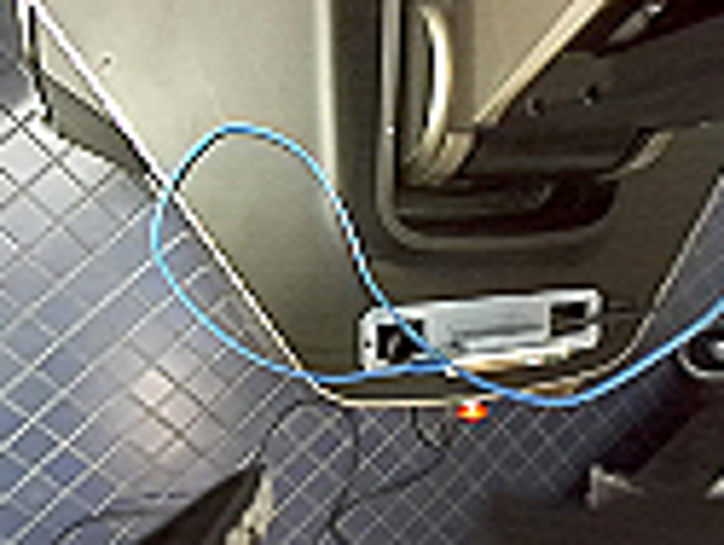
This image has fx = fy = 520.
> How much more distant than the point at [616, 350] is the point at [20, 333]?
Around 0.122 m.
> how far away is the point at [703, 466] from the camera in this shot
Around 0.785 m.
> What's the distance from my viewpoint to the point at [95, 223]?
Around 0.598 m.
